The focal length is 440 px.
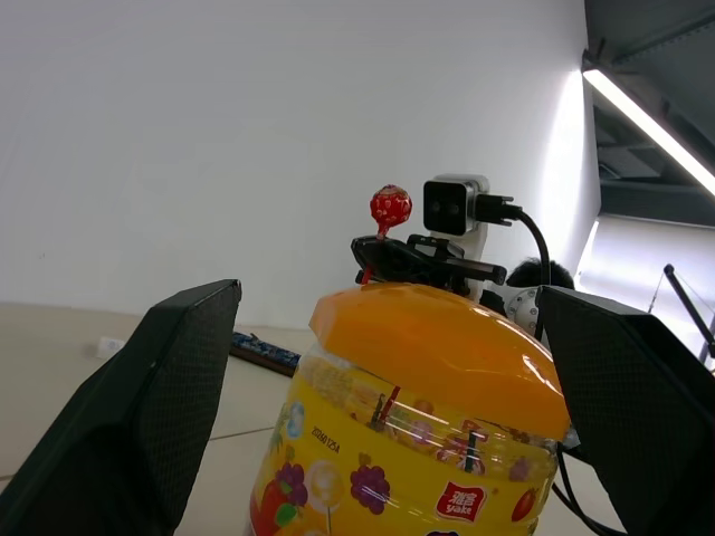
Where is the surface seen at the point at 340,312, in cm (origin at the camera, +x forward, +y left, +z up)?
(20.7, 0.7, -1.9)

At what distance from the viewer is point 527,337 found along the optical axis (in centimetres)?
20.6

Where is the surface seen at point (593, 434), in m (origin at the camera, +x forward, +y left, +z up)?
(0.080, -0.044, -0.030)

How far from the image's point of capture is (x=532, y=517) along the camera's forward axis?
0.19m

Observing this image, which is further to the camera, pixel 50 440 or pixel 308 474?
pixel 308 474

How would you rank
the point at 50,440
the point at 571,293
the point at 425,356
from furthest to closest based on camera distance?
1. the point at 425,356
2. the point at 571,293
3. the point at 50,440

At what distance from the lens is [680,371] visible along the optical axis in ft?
0.20

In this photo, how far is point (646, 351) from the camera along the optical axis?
6.6 cm

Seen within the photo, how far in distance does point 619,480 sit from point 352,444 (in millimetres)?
122

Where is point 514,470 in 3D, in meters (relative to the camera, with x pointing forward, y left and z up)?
(0.175, -0.064, -0.080)

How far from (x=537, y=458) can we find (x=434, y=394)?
0.176 feet

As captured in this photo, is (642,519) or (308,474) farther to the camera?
(308,474)

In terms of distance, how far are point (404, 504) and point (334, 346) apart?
7.0 centimetres

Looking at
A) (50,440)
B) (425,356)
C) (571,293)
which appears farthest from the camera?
(425,356)

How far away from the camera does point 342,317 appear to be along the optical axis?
0.660 feet

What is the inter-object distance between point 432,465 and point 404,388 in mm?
31

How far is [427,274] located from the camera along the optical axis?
1.050 ft

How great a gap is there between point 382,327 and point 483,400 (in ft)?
0.16

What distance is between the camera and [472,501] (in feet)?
0.56

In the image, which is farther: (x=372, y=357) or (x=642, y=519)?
(x=372, y=357)

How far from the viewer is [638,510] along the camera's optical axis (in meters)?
0.07

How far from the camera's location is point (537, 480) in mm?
183

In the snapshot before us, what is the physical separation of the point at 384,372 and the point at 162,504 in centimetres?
12.4
